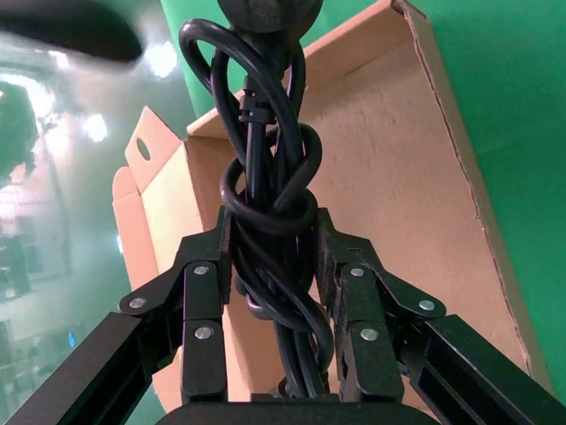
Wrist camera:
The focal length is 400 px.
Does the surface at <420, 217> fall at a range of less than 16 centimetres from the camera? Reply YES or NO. NO
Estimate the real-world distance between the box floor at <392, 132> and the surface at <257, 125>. 14.8 centimetres
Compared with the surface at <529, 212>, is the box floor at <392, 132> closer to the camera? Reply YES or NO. NO
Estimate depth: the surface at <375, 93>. 26.8 centimetres
